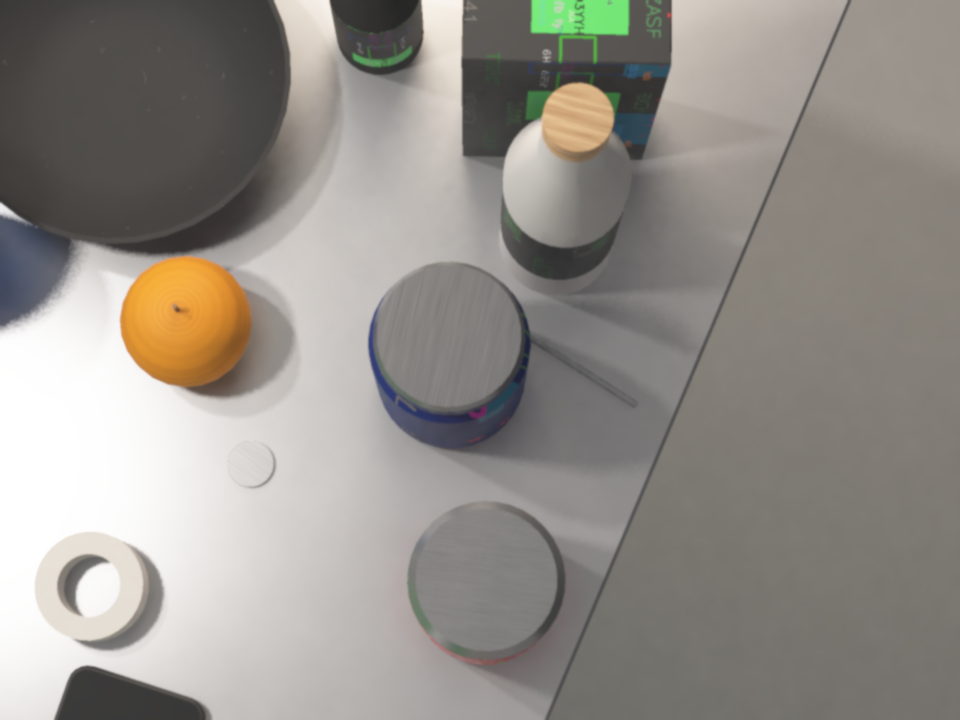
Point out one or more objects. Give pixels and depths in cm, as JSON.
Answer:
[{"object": "bottle", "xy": [564, 193], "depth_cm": 92.1}]

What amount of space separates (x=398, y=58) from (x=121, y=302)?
0.642 feet

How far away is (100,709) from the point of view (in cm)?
104.2

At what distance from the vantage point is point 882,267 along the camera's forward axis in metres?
1.894

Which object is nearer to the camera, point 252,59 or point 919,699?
point 252,59

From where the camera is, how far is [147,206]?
3.542 feet

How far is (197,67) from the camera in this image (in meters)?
1.104

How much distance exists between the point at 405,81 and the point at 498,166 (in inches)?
2.71

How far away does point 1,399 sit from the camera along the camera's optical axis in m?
1.077

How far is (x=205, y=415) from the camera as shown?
107.6 cm

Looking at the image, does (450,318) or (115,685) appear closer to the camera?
(450,318)

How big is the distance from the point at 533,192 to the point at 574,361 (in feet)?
0.550

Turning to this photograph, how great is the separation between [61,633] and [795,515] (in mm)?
957

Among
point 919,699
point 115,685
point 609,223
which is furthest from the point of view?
point 919,699

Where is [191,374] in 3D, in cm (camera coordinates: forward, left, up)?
(103.5, 14.6, -0.7)

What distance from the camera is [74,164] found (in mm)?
1094

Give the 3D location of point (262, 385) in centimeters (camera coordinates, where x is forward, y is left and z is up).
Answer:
(107.9, 11.5, -1.3)

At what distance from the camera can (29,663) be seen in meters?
1.054
